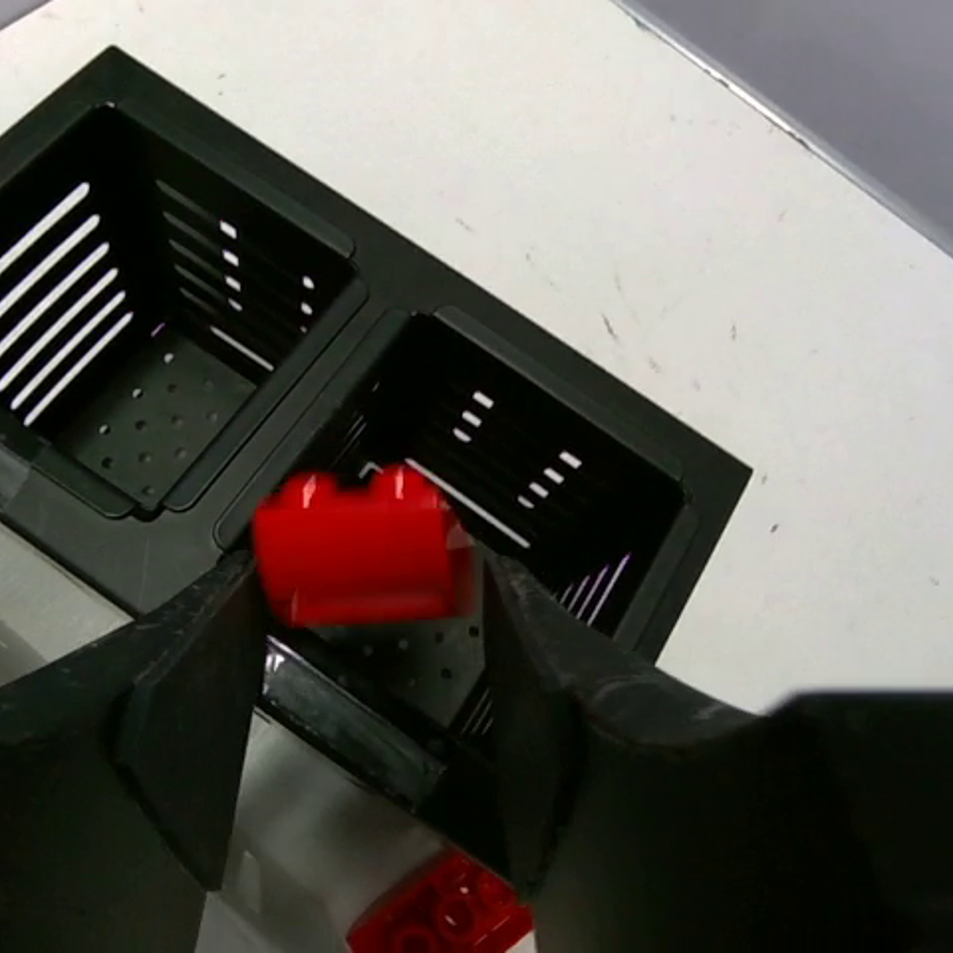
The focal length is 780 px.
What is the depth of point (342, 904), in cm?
25.6
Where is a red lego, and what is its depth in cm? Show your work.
Location: (382, 550)
Edges: (256, 556), (467, 537)
Span in pixels = sqrt((467 - 256)^2 + (556 - 537)^2) = 212 px
Real span: about 3.7 cm
Depth = focal length * real span / span in pixels = 780 * 3.7 / 212 = 13.6 cm
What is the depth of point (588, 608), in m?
0.19
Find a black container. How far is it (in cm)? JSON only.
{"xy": [130, 326], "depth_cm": 26.3}
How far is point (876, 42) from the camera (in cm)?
39.6
